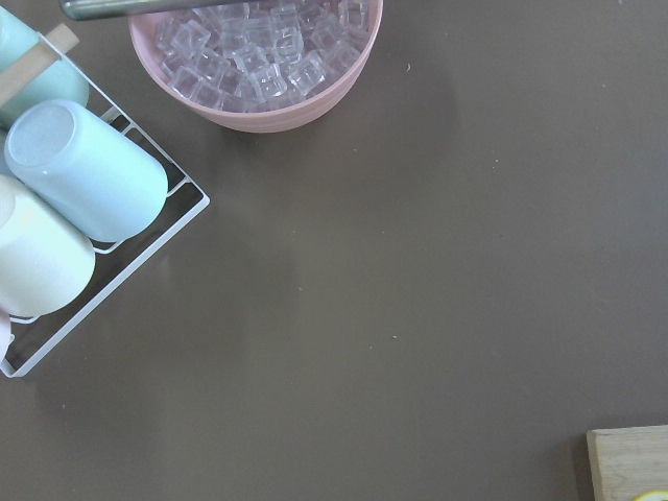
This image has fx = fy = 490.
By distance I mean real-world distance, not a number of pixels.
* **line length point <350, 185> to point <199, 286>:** 161 mm
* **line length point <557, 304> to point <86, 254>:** 369 mm
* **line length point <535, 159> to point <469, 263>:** 115 mm
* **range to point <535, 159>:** 436 mm
